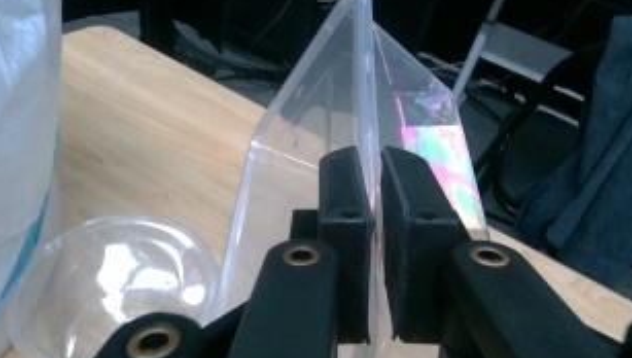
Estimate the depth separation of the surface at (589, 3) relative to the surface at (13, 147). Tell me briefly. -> 1307 mm more distance.
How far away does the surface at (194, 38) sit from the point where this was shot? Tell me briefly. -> Estimated at 1720 mm.
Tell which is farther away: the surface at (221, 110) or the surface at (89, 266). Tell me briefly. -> The surface at (221, 110) lies farther out.
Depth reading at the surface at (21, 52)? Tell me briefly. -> Estimated at 191 mm.
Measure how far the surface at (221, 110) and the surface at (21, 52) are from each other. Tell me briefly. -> 356 mm
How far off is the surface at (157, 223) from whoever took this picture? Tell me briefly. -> About 325 mm.
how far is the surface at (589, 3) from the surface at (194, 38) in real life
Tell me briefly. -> ~1437 mm
